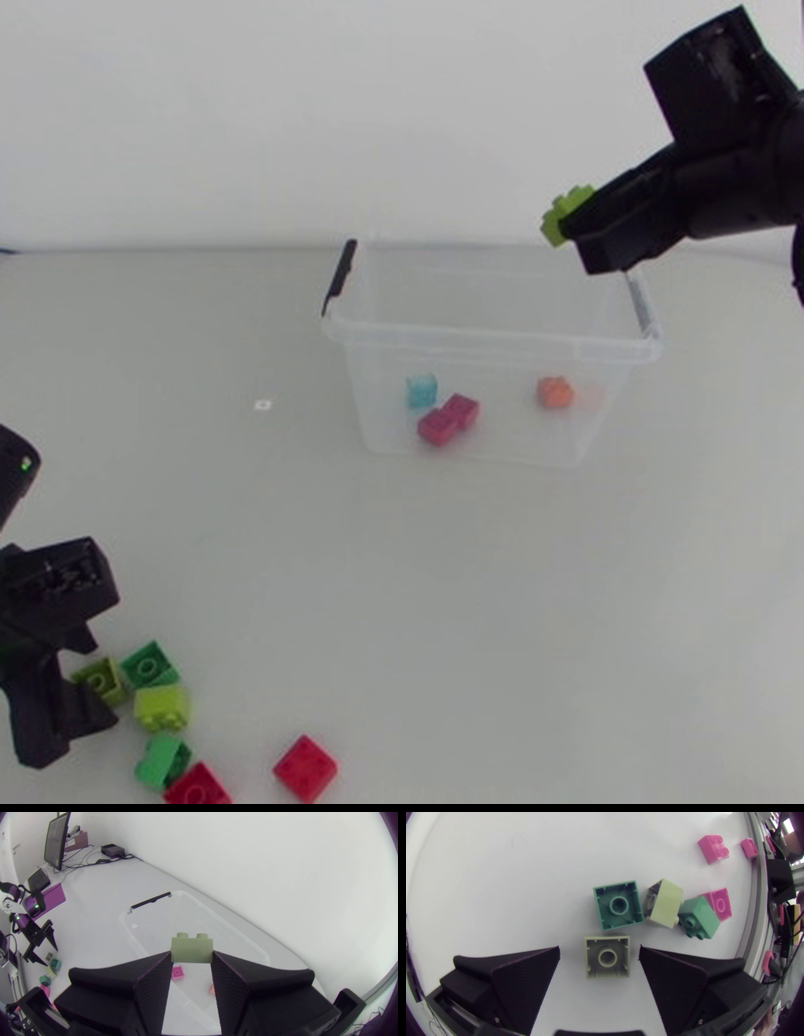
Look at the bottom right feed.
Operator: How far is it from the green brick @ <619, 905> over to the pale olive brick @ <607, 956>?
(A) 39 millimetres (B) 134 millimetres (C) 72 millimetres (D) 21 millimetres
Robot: A
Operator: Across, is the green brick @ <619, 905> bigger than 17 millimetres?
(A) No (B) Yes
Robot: B
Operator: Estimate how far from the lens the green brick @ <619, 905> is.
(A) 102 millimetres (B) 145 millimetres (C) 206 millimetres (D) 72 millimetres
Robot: A
